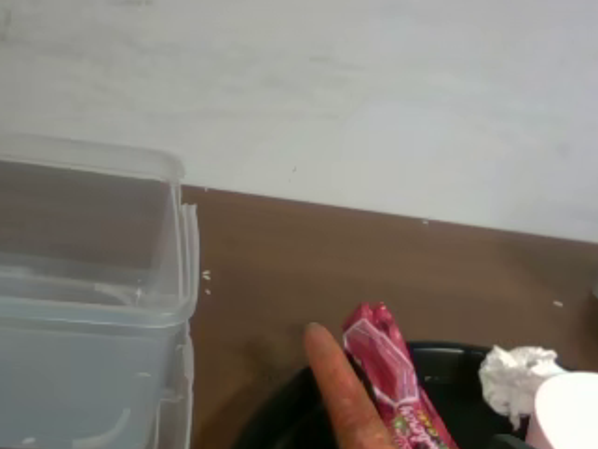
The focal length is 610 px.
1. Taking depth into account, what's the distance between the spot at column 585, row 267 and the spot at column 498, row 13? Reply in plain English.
About 27.0 centimeters, straight-line.
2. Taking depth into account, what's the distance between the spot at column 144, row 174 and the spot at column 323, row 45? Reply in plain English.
About 27.0 centimeters, straight-line.
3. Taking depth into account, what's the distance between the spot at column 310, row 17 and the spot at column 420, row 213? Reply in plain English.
About 24.4 centimeters, straight-line.
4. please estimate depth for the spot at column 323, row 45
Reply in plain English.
59.4 centimeters, roughly.
